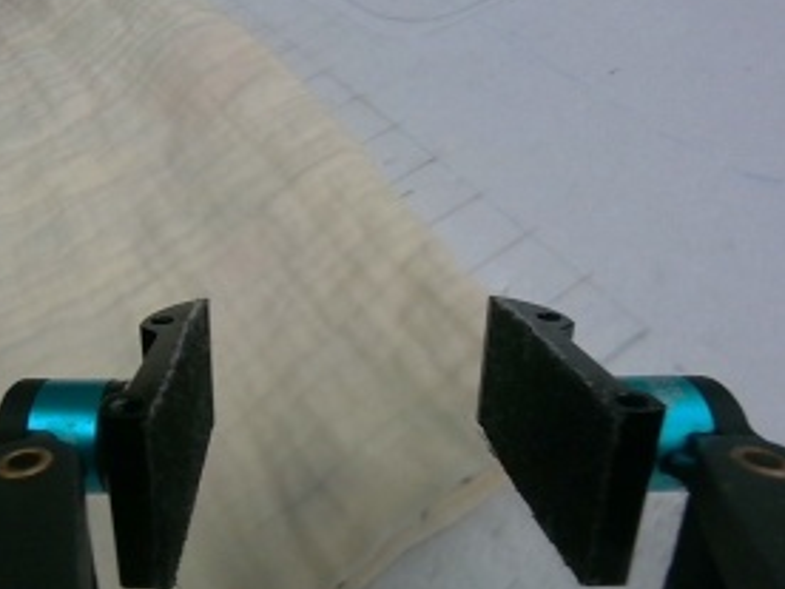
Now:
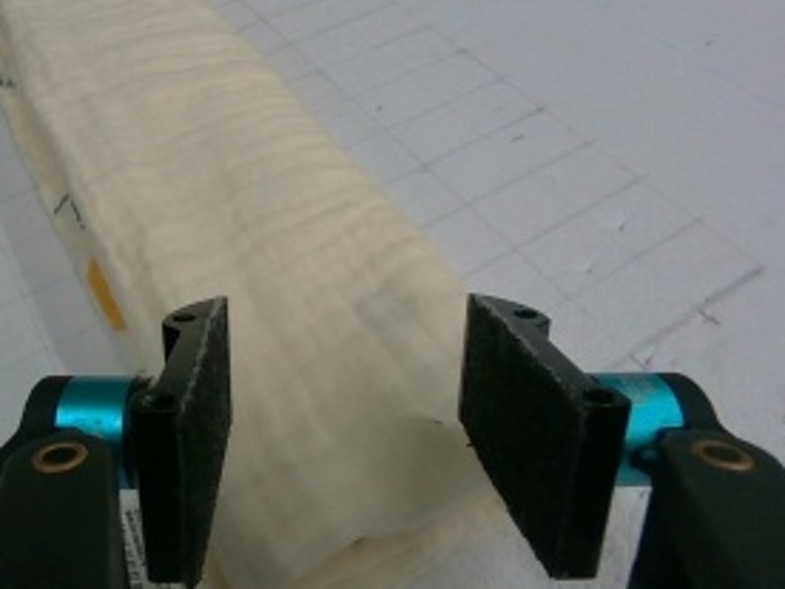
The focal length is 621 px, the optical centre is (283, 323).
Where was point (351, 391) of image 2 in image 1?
hidden
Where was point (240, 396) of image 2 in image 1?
hidden
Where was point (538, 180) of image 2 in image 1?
[424, 241]
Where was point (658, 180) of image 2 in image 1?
[548, 234]
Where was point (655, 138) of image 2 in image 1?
[549, 185]
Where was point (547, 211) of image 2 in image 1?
[430, 277]
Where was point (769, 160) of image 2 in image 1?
[664, 204]
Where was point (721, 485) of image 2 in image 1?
on the gripper
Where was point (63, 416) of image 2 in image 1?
on the gripper
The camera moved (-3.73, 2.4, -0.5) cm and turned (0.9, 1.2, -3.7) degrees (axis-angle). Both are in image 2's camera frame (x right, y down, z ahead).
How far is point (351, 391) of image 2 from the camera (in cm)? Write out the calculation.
In image 1: hidden, so can't triangulate
Depth by eye ≈ 10.3 cm
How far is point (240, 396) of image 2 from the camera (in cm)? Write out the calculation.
In image 1: hidden, so can't triangulate
Depth by eye ≈ 10.7 cm
